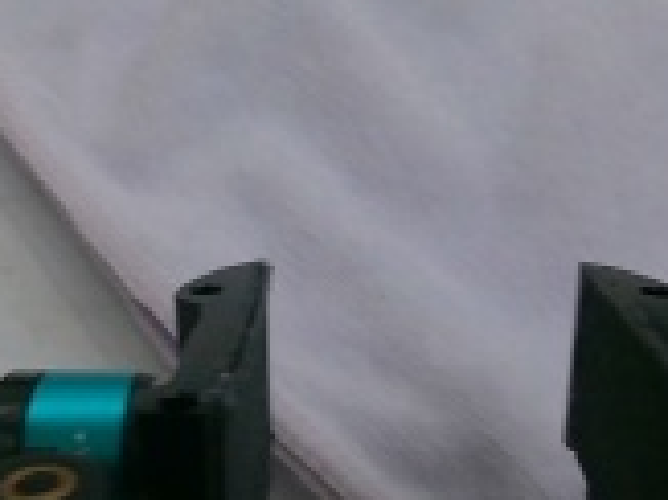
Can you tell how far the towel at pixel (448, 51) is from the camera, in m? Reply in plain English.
From where the picture was taken, the towel at pixel (448, 51) is about 0.229 metres away.
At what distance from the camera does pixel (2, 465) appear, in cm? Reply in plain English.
Along the camera's viewing axis, pixel (2, 465) is 7.1 centimetres out.
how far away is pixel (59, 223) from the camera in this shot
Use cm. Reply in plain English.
Pixel (59, 223) appears at a camera distance of 16.8 centimetres.
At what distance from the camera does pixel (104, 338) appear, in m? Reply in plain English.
In camera coordinates, pixel (104, 338) has a depth of 0.151 metres.
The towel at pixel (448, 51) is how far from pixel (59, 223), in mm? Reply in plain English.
The estimated distance from the towel at pixel (448, 51) to pixel (59, 223) is 111 millimetres.
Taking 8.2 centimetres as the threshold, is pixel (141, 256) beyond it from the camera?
yes
